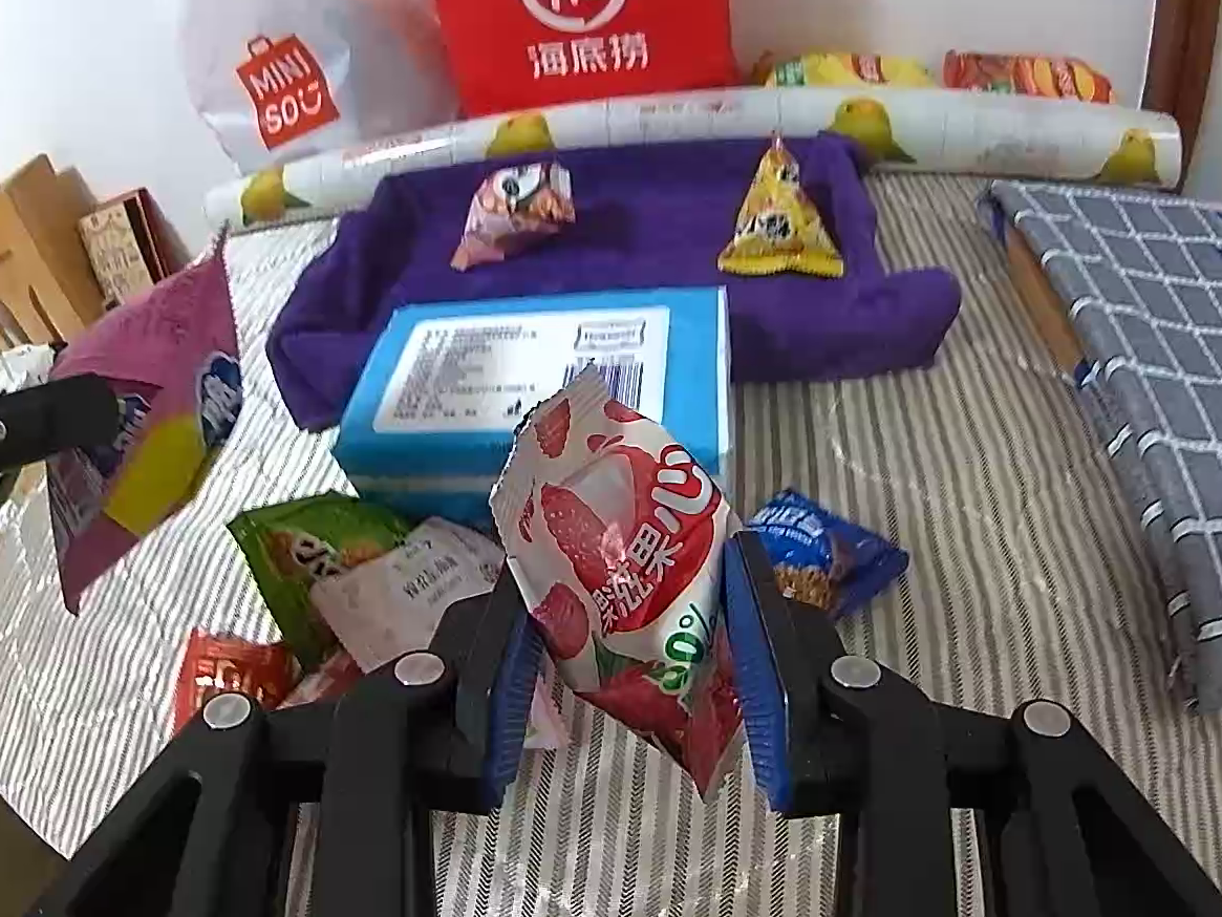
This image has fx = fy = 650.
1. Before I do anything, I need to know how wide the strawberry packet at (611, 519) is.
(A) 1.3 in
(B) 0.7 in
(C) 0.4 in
A
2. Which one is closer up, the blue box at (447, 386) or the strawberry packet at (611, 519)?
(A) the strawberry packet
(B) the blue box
A
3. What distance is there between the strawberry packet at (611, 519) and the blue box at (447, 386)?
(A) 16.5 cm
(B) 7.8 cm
A
